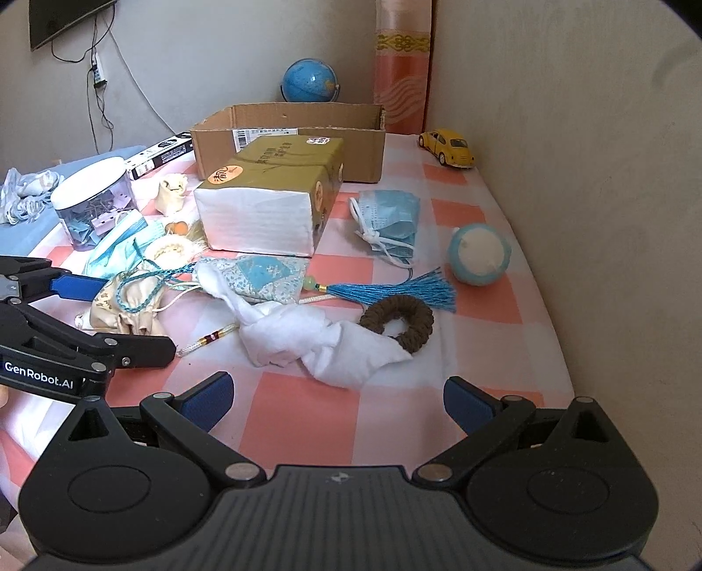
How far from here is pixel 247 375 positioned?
0.178 m

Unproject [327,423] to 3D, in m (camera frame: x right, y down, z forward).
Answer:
(-0.006, 0.062, 0.157)

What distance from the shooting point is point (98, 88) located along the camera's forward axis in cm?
102.7

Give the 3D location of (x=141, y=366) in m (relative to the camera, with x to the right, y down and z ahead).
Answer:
(-0.107, 0.035, 0.151)

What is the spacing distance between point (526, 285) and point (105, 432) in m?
0.277

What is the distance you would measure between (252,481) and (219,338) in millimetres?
156

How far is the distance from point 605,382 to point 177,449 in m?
0.215

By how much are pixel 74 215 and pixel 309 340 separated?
0.966 feet

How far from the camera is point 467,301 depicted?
221 mm

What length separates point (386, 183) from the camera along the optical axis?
1.168 feet

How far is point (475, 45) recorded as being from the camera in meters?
0.369

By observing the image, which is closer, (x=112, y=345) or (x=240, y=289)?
(x=112, y=345)

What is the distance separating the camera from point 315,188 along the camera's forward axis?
228mm

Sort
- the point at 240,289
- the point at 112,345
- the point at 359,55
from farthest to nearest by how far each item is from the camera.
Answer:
the point at 359,55
the point at 240,289
the point at 112,345

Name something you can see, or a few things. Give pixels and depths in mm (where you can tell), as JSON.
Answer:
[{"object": "globe", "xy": [309, 81], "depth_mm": 942}, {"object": "brown scrunchie", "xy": [399, 323], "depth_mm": 205}, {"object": "crumpled white cloth", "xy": [316, 338], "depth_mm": 169}, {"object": "open cardboard box", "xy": [361, 152], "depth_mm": 325}, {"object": "blue patterned sachet", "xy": [263, 281], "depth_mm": 205}, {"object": "blue tassel", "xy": [388, 290]}]

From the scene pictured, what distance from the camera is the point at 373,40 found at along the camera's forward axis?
961mm

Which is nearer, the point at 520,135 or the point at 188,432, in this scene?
the point at 188,432

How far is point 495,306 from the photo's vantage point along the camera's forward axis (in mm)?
218
